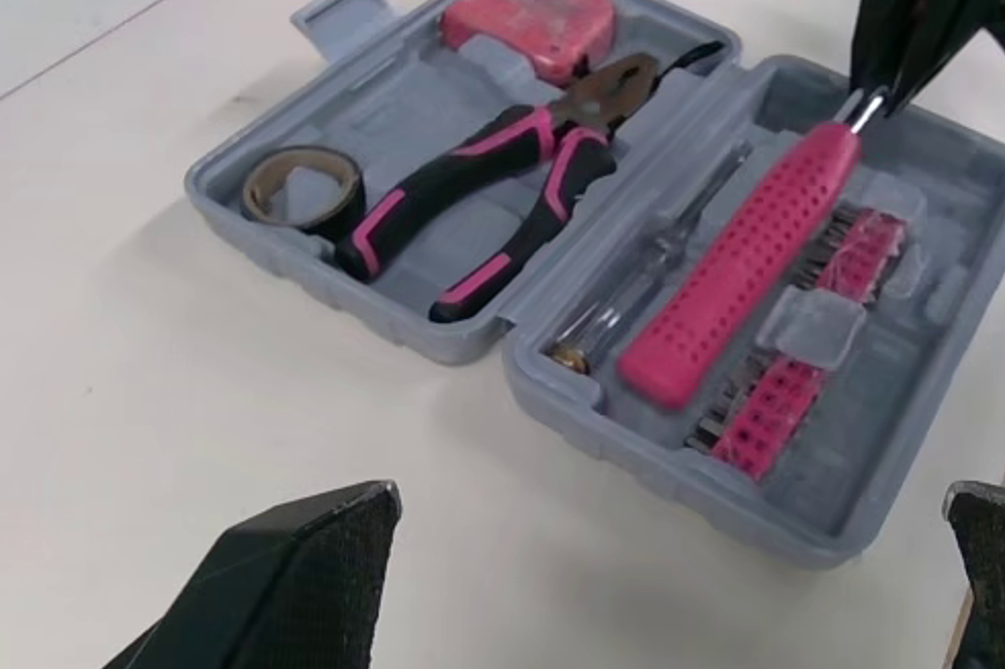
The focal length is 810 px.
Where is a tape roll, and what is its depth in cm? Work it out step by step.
Pixel: (289, 176)
Opposite edges: (250, 174), (363, 203)
Apparent span = sqrt((363 - 250)**2 + (203 - 174)**2) = 117 px
Physical span ~ 4.1 cm
Distance from the camera = focal length * physical span / apparent span = 810 * 4.1 / 117 = 28.4 cm
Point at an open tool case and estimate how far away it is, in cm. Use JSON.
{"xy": [344, 3], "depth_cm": 30.7}
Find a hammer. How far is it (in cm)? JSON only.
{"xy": [754, 246], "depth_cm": 26.0}
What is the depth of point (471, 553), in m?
0.223
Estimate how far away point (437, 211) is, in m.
0.279
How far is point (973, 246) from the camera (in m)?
0.292
